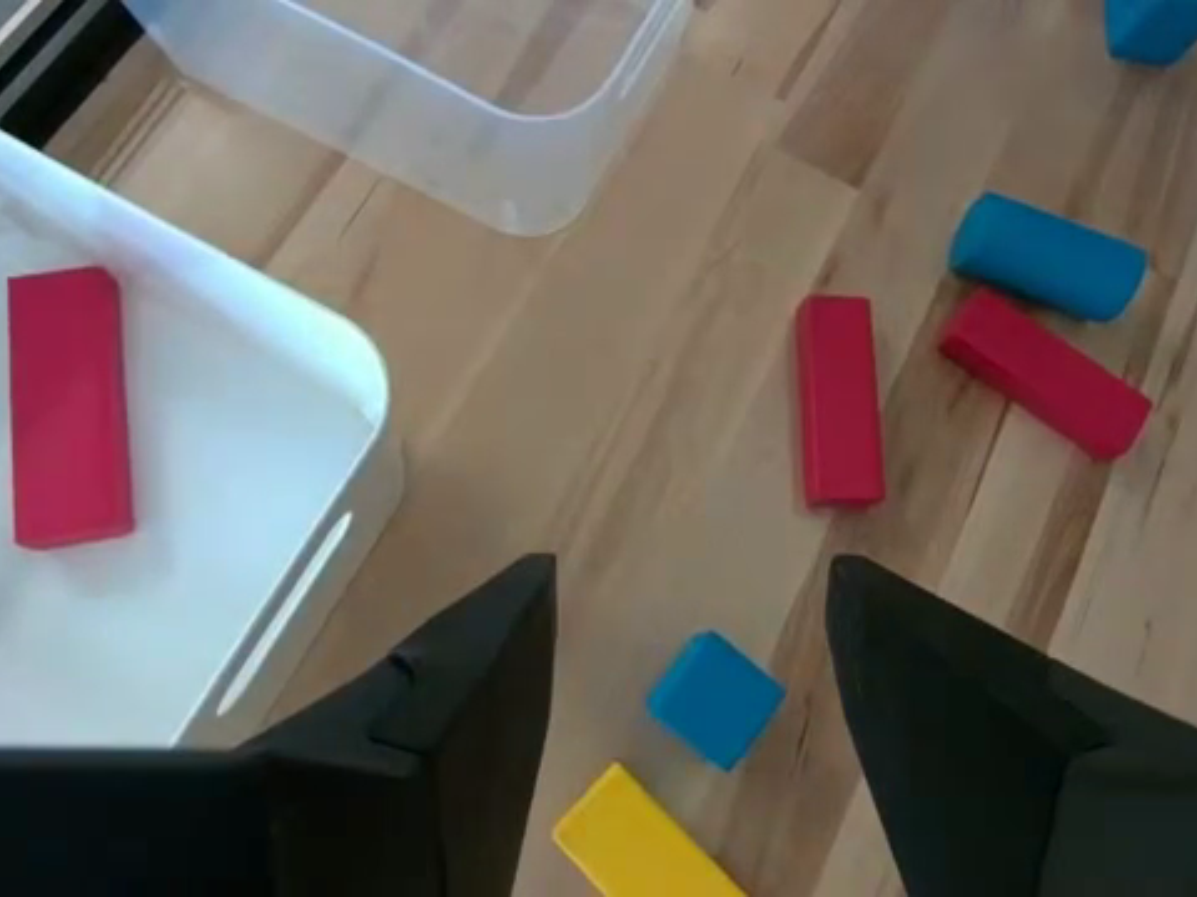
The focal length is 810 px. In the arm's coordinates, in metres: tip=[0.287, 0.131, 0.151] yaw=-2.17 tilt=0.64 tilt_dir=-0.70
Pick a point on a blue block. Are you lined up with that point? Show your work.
Blue block: pixel (716, 696)
Spot straight below the gripper: (625, 656)
Offset right in the image: about 0.026 m
Offset up in the image: about -0.013 m
Image right, in the arm's axes = (cos(yaw), sin(yaw)) = (cos(-2.17), sin(-2.17)) = (-0.564, -0.826)
Image up, in the arm's axes = (-sin(yaw), cos(yaw)) = (0.826, -0.564)
Move = offset right * image right + offset up * image up = 0.026 * (-0.564, -0.826) + (-0.013) * (0.826, -0.564) = (-0.025, -0.014) m
New position = tip + move = (0.287, 0.131) + (-0.025, -0.014) = (0.262, 0.117) m
Length of the move = sqrt((-0.025)^2 + (-0.014)^2) = 0.029 m
Lined up (within 0.02 m)? 0.029 >= 0.02, so no
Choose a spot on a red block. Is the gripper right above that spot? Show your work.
Red block: pixel (68, 389)
Spot straight below the gripper: (625, 656)
Offset right in the image: about -0.182 m
Offset up in the image: about 0.083 m
Image right, in the arm's axes = (cos(yaw), sin(yaw)) = (cos(-2.17), sin(-2.17)) = (-0.564, -0.826)
Image up, in the arm's axes = (-sin(yaw), cos(yaw)) = (0.826, -0.564)
Move = offset right * image right + offset up * image up = -0.182 * (-0.564, -0.826) + 0.083 * (0.826, -0.564) = (0.171, 0.104) m
New position = tip + move = (0.287, 0.131) + (0.171, 0.104) = (0.458, 0.235) m
Length of the move = sqrt(0.171^2 + 0.104^2) = 0.200 m
Lined up (within 0.02 m)? 0.200 >= 0.02, so no
